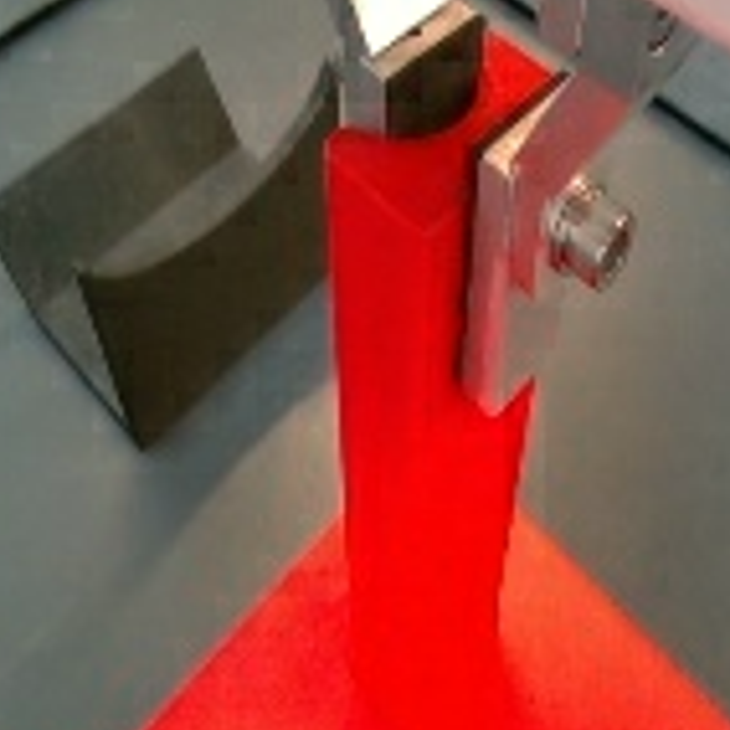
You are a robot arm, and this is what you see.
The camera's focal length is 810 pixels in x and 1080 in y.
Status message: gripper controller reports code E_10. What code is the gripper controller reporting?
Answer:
The gripper controller is reporting code E_10.
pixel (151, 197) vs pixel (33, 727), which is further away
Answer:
Pixel (151, 197).
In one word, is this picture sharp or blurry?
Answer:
Blurry
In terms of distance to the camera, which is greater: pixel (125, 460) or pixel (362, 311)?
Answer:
Pixel (125, 460).
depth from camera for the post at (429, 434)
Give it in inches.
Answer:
About 5.8 in.
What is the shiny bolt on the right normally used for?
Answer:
It is normally used to fasten parts together.
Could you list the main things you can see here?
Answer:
Red upright piece, red base, dark U-shaped piece, silvery metal parts, bolt, grey surface
